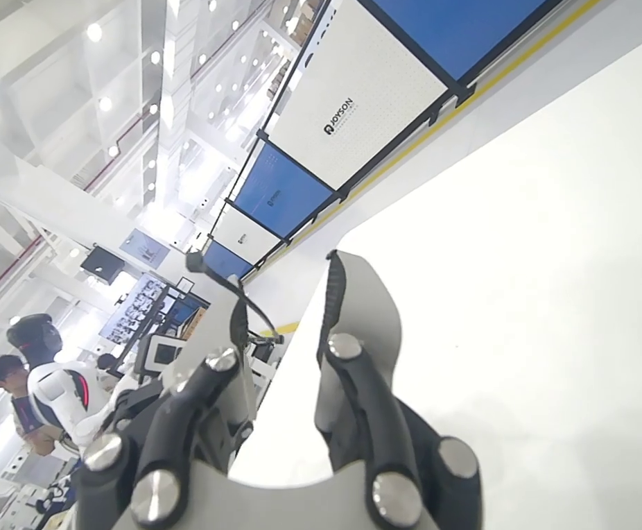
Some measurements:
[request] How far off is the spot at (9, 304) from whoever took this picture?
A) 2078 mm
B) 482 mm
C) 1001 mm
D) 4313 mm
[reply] D)
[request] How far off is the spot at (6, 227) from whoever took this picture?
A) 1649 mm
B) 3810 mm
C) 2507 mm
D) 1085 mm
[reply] B)
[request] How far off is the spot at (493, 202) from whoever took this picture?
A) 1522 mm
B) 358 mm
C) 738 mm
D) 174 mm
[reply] B)
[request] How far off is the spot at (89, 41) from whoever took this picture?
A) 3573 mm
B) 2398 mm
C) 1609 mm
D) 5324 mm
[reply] A)
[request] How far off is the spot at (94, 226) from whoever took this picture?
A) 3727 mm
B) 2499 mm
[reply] A)
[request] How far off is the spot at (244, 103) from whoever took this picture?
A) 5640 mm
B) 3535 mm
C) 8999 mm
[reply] A)
